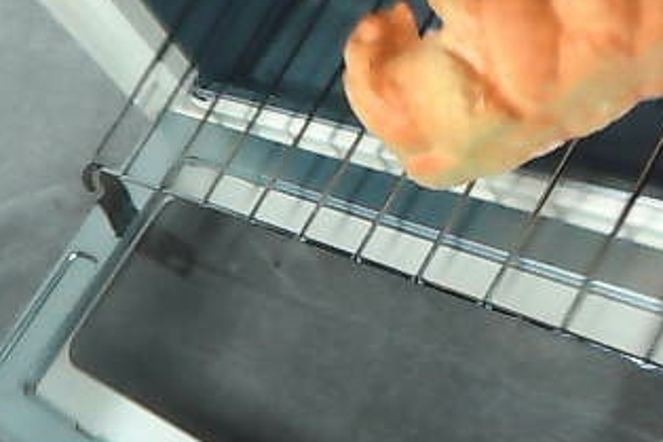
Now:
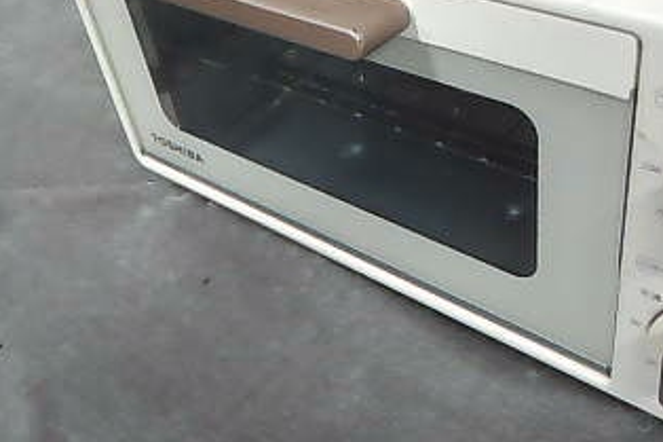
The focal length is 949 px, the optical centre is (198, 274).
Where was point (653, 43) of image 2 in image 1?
out of view
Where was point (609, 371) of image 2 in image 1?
out of view
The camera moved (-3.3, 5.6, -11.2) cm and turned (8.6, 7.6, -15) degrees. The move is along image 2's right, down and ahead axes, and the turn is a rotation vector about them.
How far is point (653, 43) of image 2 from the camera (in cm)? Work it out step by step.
In image 1: out of view, so can't triangulate
Depth ≈ 27.1 cm
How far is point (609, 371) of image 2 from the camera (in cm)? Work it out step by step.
In image 1: out of view, so can't triangulate
Depth ≈ 38.2 cm
